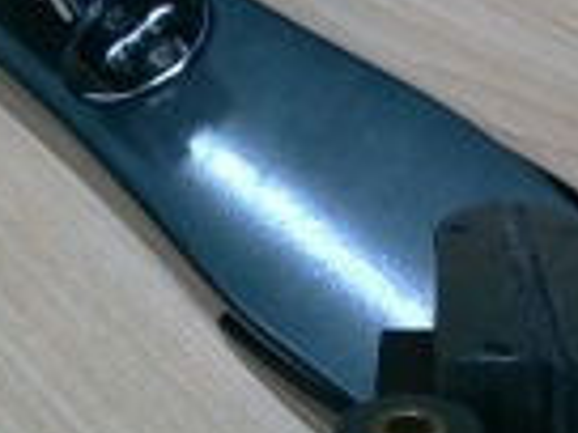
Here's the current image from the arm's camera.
What's the camera's distance to the spot at column 524, row 129? Reply in plain English.
=> The distance from the camera to the spot at column 524, row 129 is 16 cm.
Camera distance of the spot at column 99, row 74? Reply in plain English.
=> The depth of the spot at column 99, row 74 is 17 cm.
Give the depth of the spot at column 167, row 19 relative to the camera. Reply in plain English.
=> The spot at column 167, row 19 sits 17 cm from the camera.
distance from camera to the spot at column 78, row 14? Reply in plain English.
=> The spot at column 78, row 14 appears at a camera distance of 16 cm.
